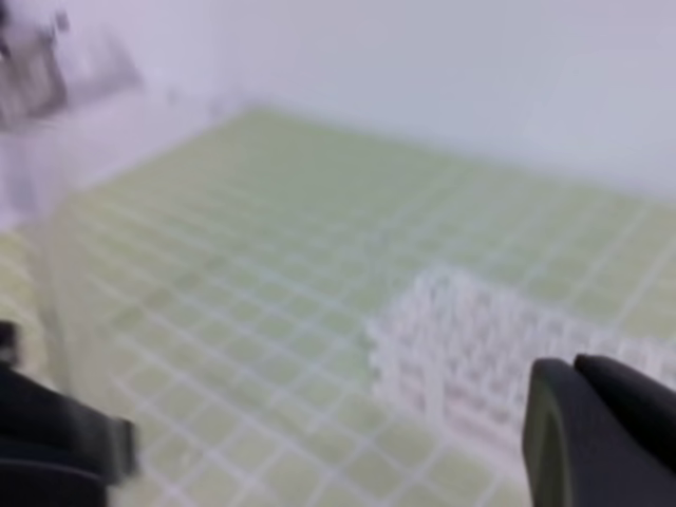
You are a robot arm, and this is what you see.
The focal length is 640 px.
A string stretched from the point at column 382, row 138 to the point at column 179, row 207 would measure 32 cm.
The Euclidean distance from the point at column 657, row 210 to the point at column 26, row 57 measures 114 cm.
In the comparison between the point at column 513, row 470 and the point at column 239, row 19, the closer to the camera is the point at column 513, row 470.
